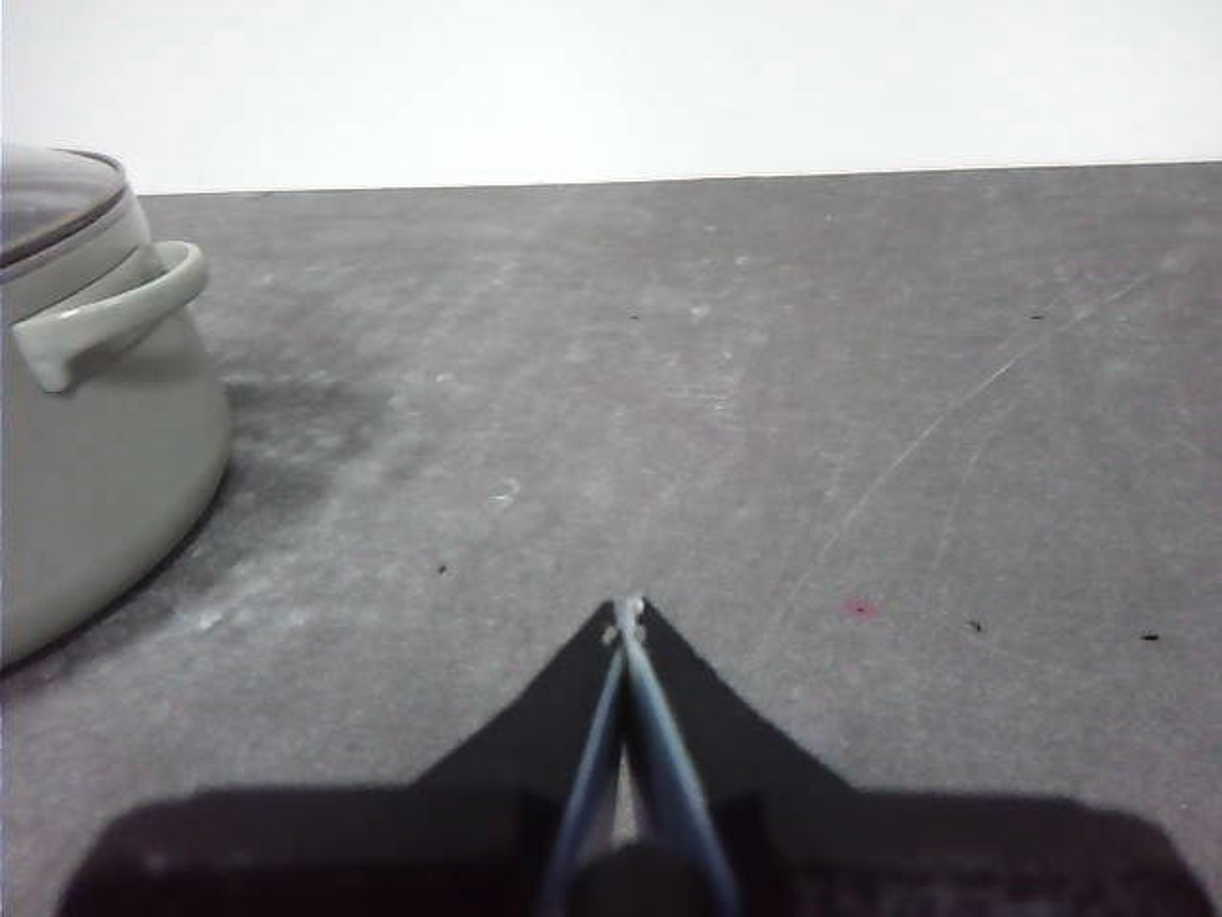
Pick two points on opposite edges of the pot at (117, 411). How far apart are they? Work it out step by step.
True span ~ 17.8 cm
Edges: (114, 161), (114, 597)
Apparent span = 597 - 161 = 436 px
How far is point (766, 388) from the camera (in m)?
0.441
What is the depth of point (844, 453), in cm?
38.3
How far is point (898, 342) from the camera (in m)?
0.469
